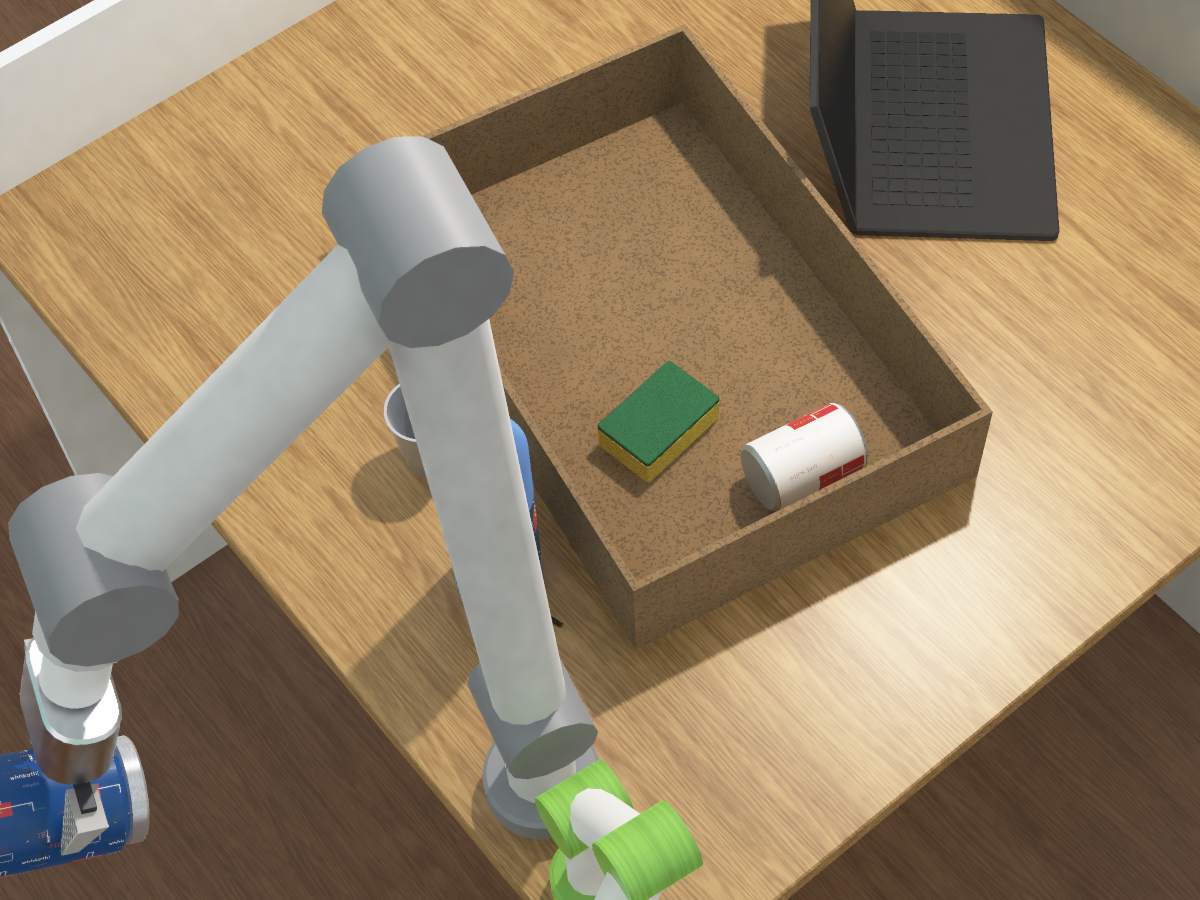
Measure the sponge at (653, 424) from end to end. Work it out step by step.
Actual span ≈ 11.8 cm
Edge pixels: (617, 459), (699, 382)
Apparent span = √((699 − 617)² + (459 − 382)²) = 112 px
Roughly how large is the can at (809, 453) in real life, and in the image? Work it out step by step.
Actual span ≈ 12.3 cm
Edge pixels: (749, 484), (859, 429)
Apparent span = √((859 − 749)² + (484 − 429)²) = 123 px
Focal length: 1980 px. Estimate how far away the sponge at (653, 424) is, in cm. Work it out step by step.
Depth = focal length × actual span ÷ apparent span = 1980 × 11.8 ÷ 112 = 208.6 cm
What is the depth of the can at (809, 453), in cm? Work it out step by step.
Depth = focal length × actual span ÷ apparent span = 1980 × 12.3 ÷ 123 = 198.0 cm
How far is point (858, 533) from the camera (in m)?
1.99
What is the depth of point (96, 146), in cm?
231.0
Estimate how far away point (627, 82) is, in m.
2.23
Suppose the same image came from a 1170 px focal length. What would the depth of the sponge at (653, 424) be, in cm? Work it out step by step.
Depth = focal length × actual span ÷ apparent span = 1170 × 11.8 ÷ 112 = 123.3 cm
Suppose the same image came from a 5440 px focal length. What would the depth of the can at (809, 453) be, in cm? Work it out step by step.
Depth = focal length × actual span ÷ apparent span = 5440 × 12.3 ÷ 123 = 544.0 cm
